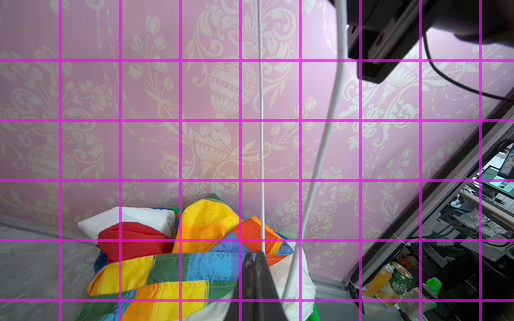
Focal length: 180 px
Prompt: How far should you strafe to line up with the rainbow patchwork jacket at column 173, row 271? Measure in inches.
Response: Estimate: 4.2 inches to the left.

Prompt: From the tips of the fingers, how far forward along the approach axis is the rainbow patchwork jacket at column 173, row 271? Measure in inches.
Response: The rainbow patchwork jacket at column 173, row 271 is 3.3 inches ahead.

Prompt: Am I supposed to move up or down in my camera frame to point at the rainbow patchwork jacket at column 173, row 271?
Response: Move down in the image.

